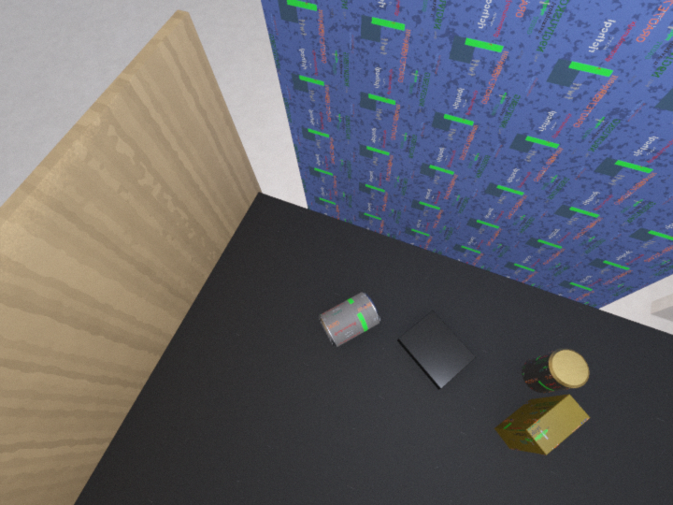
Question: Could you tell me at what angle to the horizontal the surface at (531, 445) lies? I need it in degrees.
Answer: 90 degrees

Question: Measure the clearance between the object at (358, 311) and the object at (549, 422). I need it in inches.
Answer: 11.4 inches

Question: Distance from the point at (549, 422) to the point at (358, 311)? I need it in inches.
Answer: 14.2 inches

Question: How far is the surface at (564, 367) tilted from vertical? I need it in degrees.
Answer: 90 degrees

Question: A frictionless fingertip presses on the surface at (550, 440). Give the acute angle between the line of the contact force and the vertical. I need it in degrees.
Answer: 0 degrees

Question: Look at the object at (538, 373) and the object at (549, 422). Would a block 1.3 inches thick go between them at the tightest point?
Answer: No

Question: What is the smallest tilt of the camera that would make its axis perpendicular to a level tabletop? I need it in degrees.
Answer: 25 degrees

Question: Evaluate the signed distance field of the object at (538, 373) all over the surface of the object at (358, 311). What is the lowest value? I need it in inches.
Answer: 11.7 inches

